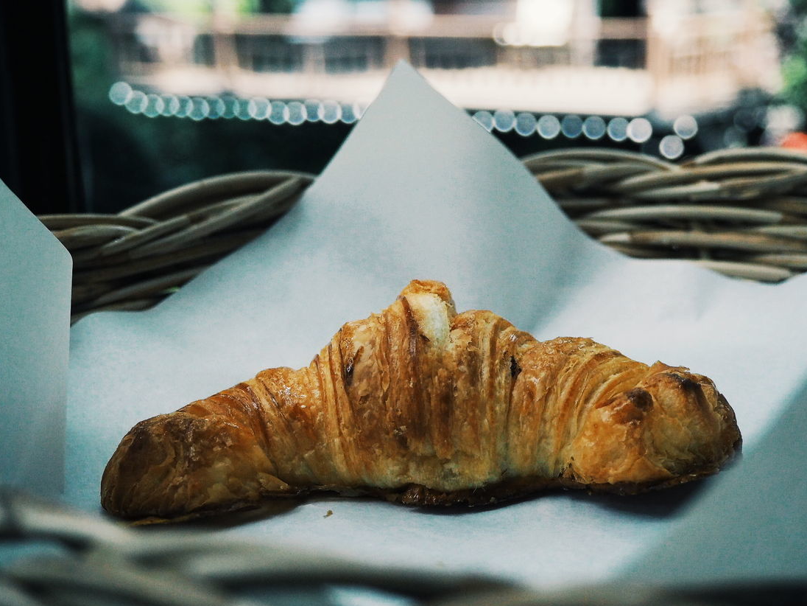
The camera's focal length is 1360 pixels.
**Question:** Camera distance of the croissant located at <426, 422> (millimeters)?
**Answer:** 359 millimeters.

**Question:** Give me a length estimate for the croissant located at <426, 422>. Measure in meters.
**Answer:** 0.160 meters.

